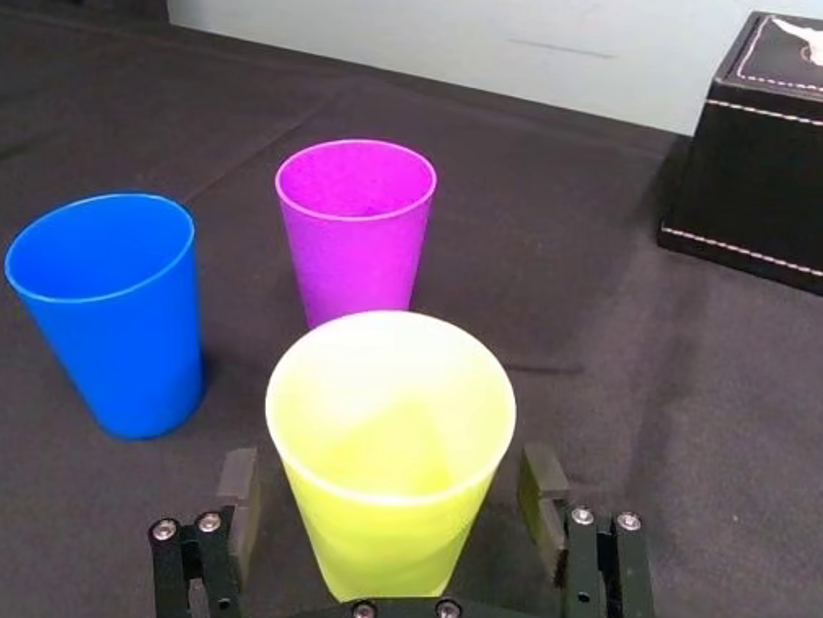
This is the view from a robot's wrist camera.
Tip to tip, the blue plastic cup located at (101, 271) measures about 9.2 cm.
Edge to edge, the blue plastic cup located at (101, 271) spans 5.4 cm.
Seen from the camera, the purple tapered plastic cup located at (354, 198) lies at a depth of 29.6 cm.
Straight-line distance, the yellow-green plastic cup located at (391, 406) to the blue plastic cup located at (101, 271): 13.3 cm.
